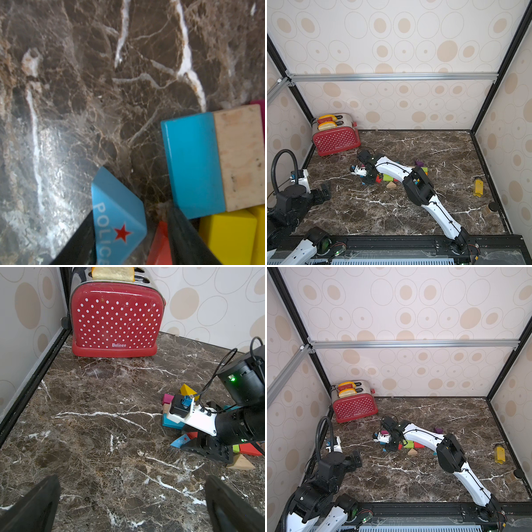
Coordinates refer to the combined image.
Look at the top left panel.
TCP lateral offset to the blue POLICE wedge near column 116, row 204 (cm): 1.0 to the left
